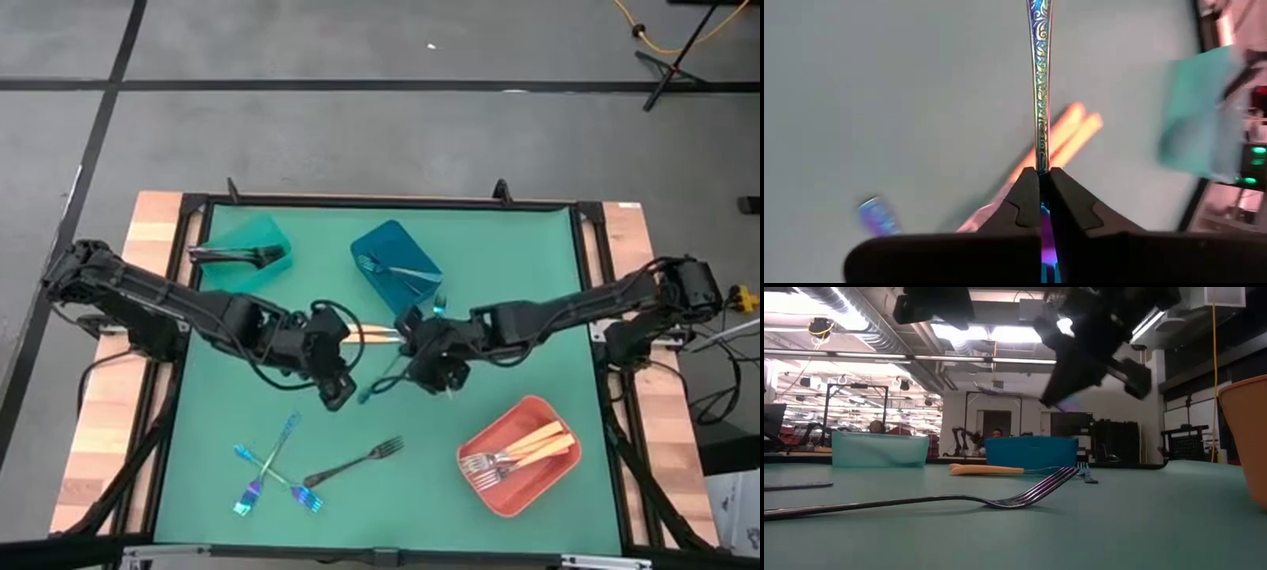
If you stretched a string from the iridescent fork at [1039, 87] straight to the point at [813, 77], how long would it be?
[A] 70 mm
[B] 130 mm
B
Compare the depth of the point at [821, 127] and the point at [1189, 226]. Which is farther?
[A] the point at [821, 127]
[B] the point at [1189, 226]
B
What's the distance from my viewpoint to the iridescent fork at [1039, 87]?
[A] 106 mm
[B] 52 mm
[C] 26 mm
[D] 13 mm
A
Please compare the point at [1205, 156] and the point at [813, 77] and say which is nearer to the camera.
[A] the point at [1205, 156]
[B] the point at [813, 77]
B
